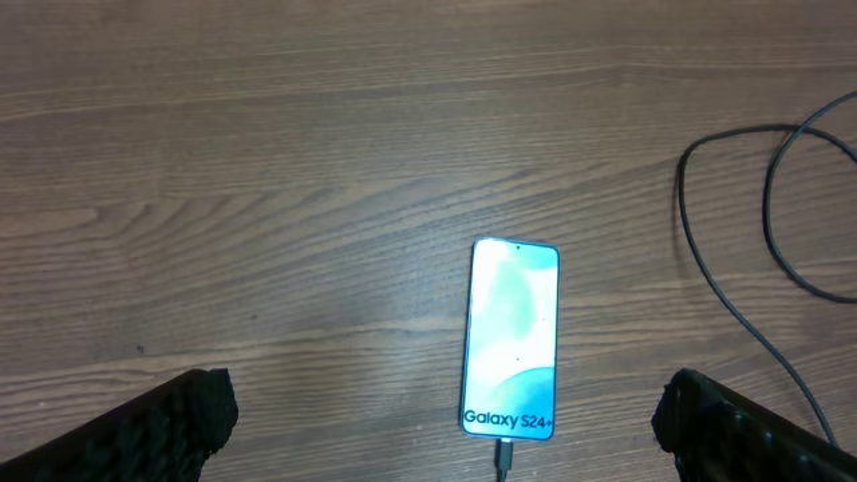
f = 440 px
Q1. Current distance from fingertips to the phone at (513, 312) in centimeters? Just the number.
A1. 27.2

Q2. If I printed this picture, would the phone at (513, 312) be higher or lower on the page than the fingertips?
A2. higher

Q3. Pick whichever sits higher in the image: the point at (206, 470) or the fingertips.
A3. the fingertips

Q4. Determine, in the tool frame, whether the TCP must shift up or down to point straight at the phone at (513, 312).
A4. down

